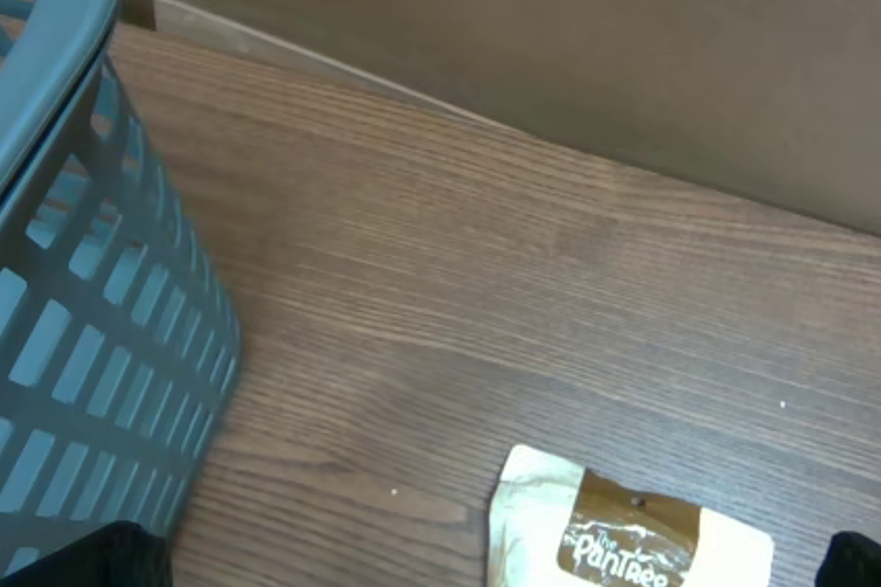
If the image were mirrored left to right before planning, on which side, right or left, would the basket located at (28, 323) appear?
Right.

Hit the brown snack bag located at (630, 573) from its left side, as seen in the image: would it move toward the picture's middle?
No.

